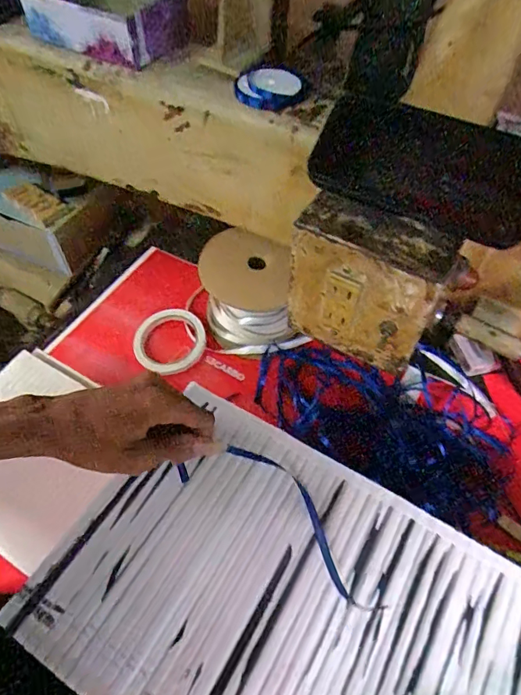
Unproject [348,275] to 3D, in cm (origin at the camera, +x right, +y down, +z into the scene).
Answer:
(6.9, -5.6, 36.1)

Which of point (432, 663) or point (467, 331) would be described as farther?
point (467, 331)

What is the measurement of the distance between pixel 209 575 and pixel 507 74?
42.4 cm

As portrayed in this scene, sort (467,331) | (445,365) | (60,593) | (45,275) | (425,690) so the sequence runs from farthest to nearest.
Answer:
(45,275) → (445,365) → (467,331) → (60,593) → (425,690)

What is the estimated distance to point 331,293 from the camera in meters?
0.39

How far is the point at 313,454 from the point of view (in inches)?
15.50

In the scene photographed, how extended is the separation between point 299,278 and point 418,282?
0.343 feet

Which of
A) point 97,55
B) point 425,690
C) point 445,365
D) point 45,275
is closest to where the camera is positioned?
point 425,690

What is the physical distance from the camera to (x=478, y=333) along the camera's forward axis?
1.351 feet

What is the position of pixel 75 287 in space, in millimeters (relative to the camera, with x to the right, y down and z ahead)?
(-412, -133, 1031)

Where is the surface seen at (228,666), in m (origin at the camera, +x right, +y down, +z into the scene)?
(-0.022, 0.217, 0.316)

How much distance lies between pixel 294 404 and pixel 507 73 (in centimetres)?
40.8

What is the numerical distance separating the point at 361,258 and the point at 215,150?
0.23 metres

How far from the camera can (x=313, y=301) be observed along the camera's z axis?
1.332ft

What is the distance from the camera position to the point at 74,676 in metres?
0.31

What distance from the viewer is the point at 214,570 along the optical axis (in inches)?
13.88

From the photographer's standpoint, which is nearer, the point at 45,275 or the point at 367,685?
the point at 367,685

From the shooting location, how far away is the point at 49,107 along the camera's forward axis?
21.26 inches

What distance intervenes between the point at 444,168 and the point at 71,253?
79.0 centimetres

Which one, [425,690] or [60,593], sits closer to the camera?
[425,690]

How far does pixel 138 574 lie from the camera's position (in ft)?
1.14

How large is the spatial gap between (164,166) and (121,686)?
0.49 metres

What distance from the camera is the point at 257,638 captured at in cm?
32.4
